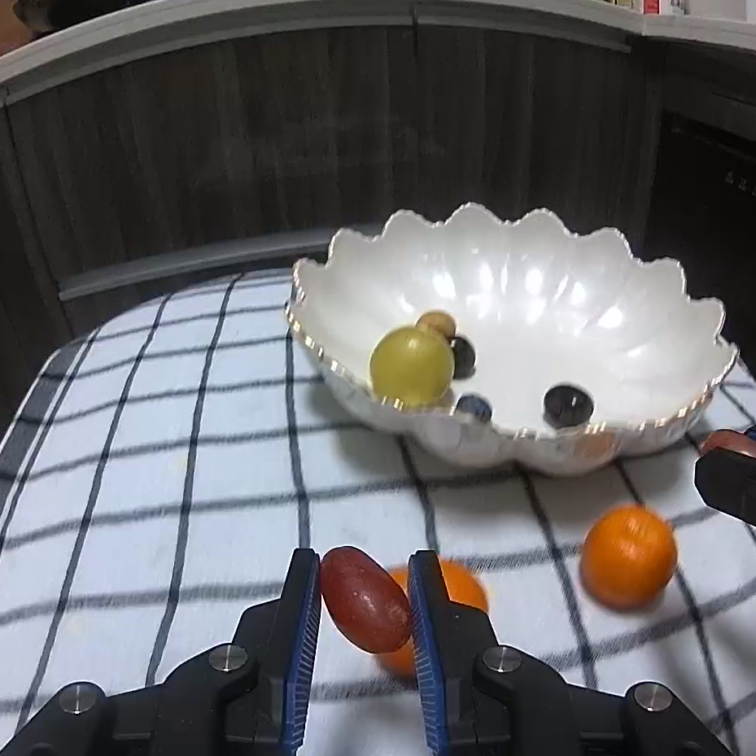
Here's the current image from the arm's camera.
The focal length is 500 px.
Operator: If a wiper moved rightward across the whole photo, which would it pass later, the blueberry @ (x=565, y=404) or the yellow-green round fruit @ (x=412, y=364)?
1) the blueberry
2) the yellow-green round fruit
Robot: 1) the blueberry
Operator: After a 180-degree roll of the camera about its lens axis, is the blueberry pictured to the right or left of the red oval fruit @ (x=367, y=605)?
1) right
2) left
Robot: 2) left
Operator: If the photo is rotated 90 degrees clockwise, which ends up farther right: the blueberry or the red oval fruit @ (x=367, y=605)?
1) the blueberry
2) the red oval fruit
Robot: 1) the blueberry
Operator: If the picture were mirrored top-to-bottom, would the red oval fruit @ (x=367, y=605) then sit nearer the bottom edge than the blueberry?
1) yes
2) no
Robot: 2) no
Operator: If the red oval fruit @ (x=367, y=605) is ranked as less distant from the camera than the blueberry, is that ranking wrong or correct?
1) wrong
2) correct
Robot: 2) correct
